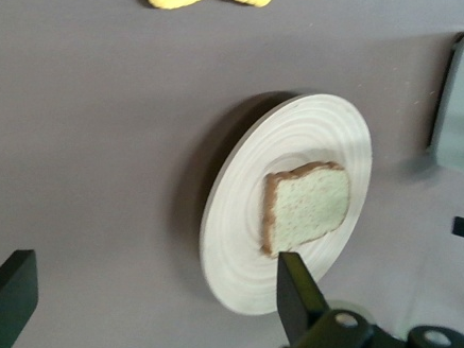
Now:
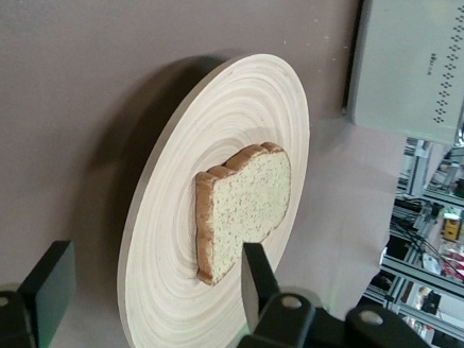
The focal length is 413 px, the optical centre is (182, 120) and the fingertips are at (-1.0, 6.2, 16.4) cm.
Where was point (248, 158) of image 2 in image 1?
[311, 170]
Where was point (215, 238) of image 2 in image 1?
[276, 223]
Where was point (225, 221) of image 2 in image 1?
[286, 212]
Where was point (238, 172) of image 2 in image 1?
[300, 178]
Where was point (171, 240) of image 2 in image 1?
[243, 217]
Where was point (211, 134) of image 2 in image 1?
[281, 147]
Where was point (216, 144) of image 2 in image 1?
[285, 155]
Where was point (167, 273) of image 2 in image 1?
[238, 240]
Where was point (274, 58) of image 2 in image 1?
[336, 98]
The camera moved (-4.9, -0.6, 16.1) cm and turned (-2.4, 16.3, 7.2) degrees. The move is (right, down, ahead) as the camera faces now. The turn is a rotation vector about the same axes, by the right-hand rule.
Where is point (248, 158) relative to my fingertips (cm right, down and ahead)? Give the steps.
Same point in image 1: (311, 170)
Lens distortion: small
Without the rotation = (311, 170) rotated by (2.4, -16.3, -7.2) degrees = (193, 142)
Parallax in x = 193 - 248 = -55 px
Pixels from centre = 193 - 182 = 11 px
Depth = (focal length * move right - pixels from centre * move ahead) / parallax = (413 * (-4.9) - 11 * 16.1) / (-55) = (-2023.7 - 177.1) / (-55) = -2200.8 / (-55) = 40.0 cm
Right of the camera = (x - centre x) * depth / focal length = (248 - 182) * 40.0 / 413 = 6.4 cm
Down from the camera = (y - centre y) * depth / focal length = (158 - 120) * 40.0 / 413 = 3.7 cm
Offset = (right, down, depth) - fingertips = (6.4, 3.7, 40.0) - (-1.0, 6.2, 16.4) = (7.4, -2.5, 23.6) cm
Between the fingers? no
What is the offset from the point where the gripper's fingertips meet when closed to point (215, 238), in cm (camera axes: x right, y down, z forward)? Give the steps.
Same point in image 1: (276, 223)
Lens distortion: small
Without the rotation = (276, 223) rotated by (2.4, -16.3, -7.2) degrees = (167, 197)
Parallax in x = 167 - 215 = -48 px
Pixels from centre = 167 - 182 = -15 px
Depth = (focal length * move right - pixels from centre * move ahead) / parallax = (413 * (-4.9) - (-15) * 16.1) / (-48) = (-2023.7 - (-241.5)) / (-48) = -1782.2 / (-48) = 37.1 cm
Right of the camera = (x - centre x) * depth / focal length = (215 - 182) * 37.1 / 413 = 3.0 cm
Down from the camera = (y - centre y) * depth / focal length = (238 - 120) * 37.1 / 413 = 10.6 cm
Offset = (right, down, depth) - fingertips = (3.0, 10.6, 37.1) - (-1.0, 6.2, 16.4) = (4.0, 4.4, 20.7) cm
Between the fingers? no
